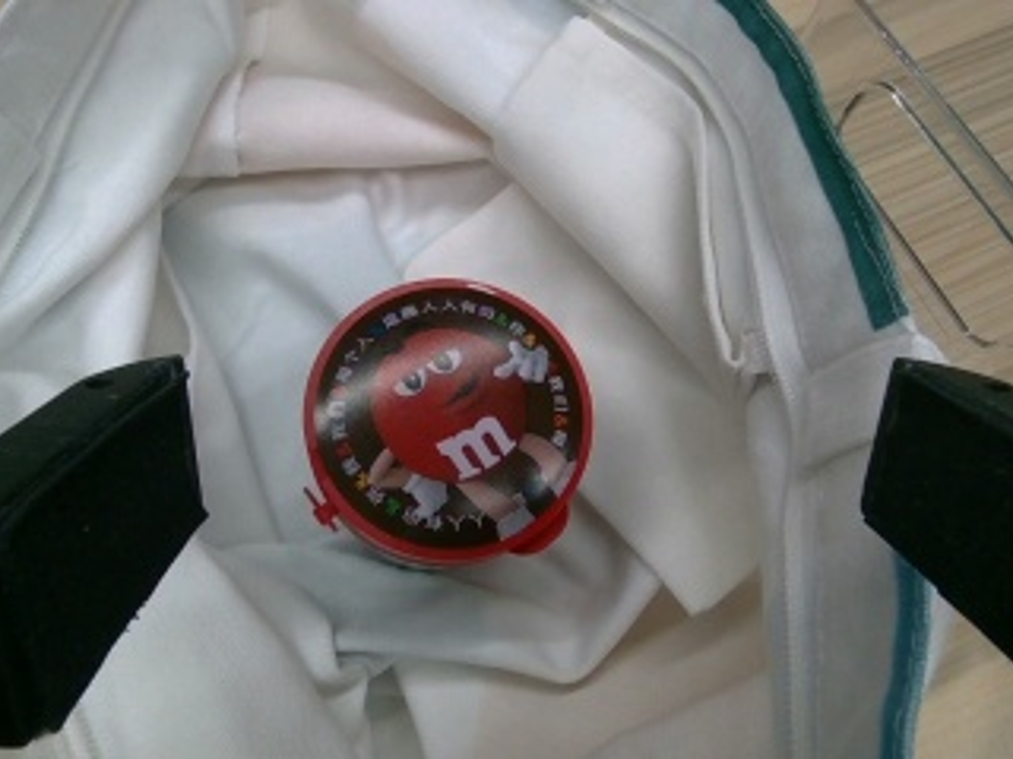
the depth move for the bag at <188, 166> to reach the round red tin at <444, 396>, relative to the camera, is closer
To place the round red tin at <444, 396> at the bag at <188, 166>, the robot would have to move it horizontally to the left in the image.
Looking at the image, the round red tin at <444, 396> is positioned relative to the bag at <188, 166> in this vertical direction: down.
